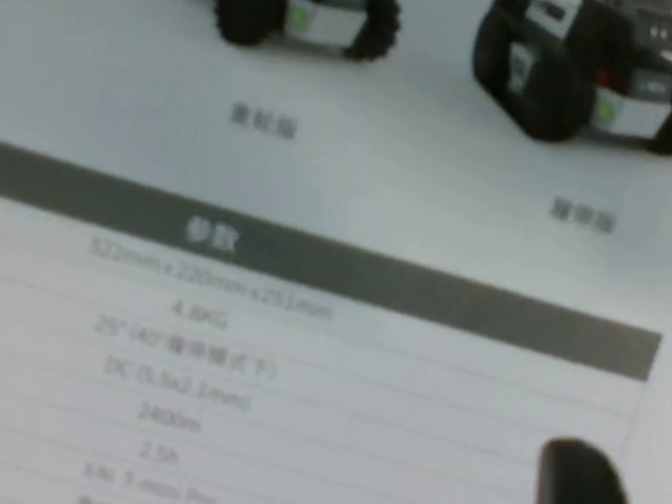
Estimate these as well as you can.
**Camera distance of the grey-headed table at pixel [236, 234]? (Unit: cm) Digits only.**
15.7

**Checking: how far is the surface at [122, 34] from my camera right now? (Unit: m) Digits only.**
0.152

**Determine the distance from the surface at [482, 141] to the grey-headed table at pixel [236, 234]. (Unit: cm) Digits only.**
3.8

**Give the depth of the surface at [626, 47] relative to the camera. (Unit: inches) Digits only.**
5.7

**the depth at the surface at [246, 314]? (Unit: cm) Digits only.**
15.9

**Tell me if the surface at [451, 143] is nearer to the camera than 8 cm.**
No.

